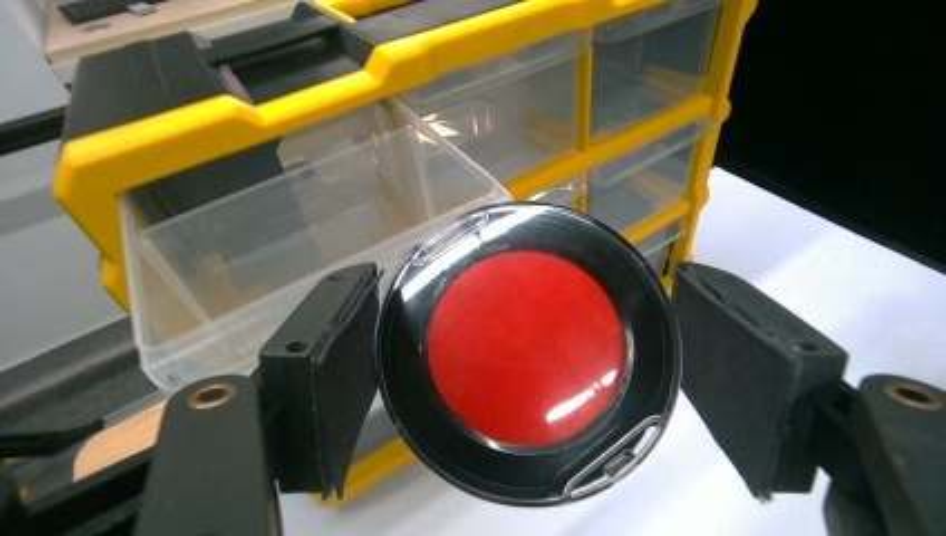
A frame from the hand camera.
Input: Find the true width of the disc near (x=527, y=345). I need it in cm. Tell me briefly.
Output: roughly 5.0 cm
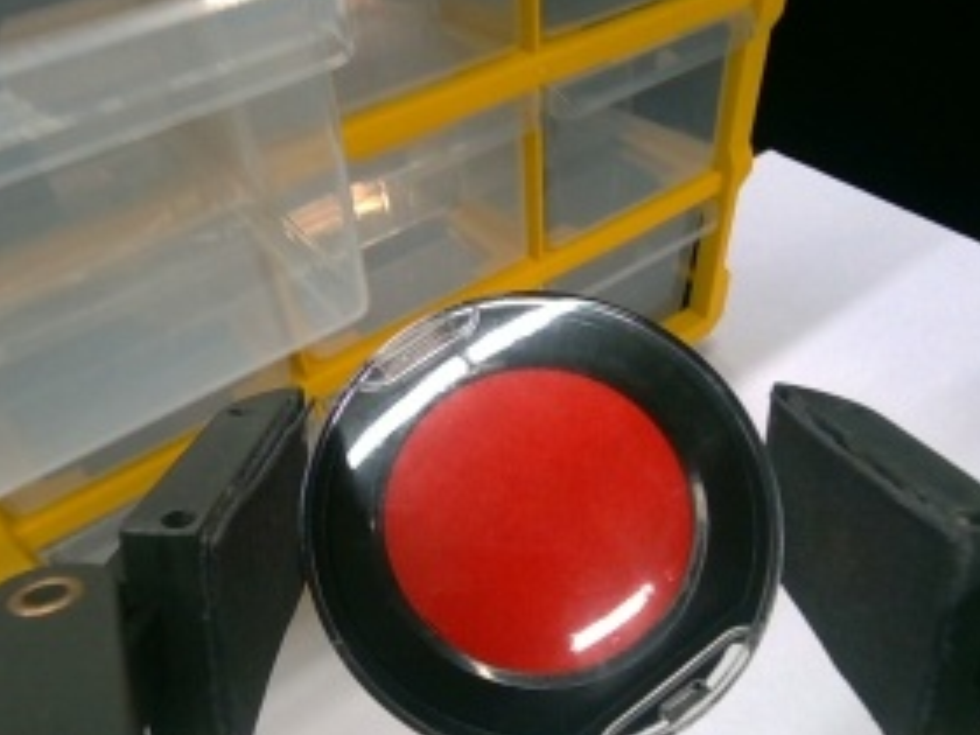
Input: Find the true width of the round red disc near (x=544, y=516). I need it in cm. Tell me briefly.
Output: roughly 3.2 cm
